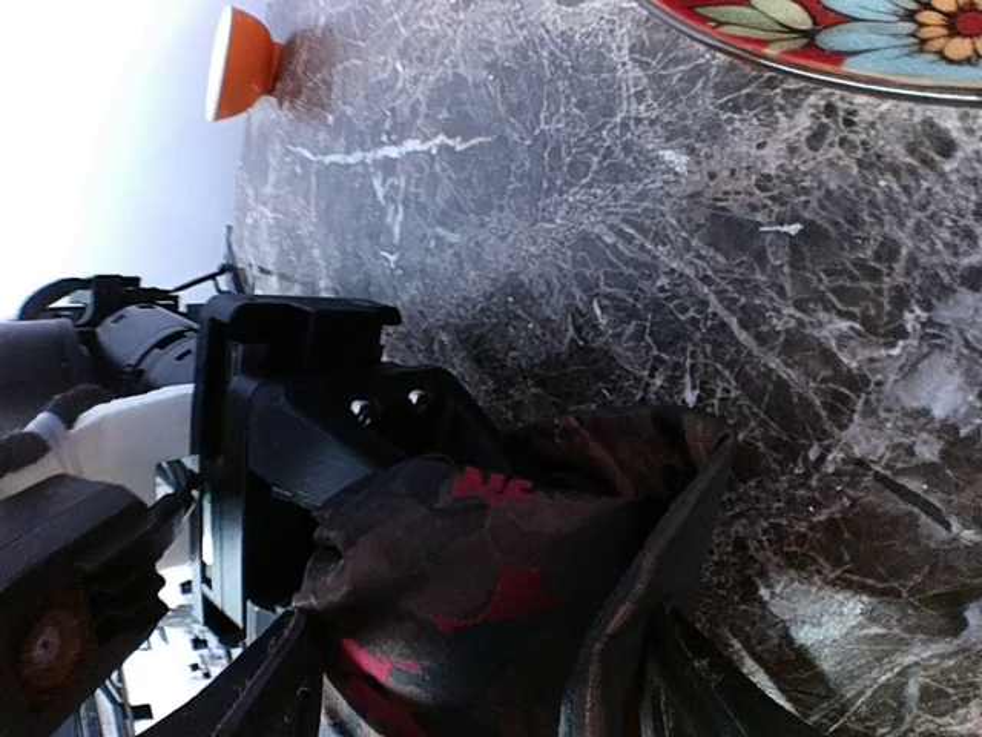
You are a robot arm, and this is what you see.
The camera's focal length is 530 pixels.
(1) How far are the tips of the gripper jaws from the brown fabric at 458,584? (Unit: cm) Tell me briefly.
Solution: Distance is 2.2 cm.
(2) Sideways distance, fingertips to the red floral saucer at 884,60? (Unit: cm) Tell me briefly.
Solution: Roughly 5.6 cm to the right.
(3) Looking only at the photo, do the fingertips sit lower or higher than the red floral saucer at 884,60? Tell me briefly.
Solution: In the photo, the fingertips appear lower than the red floral saucer at 884,60.
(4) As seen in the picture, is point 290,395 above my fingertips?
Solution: Yes.
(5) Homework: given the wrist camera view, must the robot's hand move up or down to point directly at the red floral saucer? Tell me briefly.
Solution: Move the hand up.
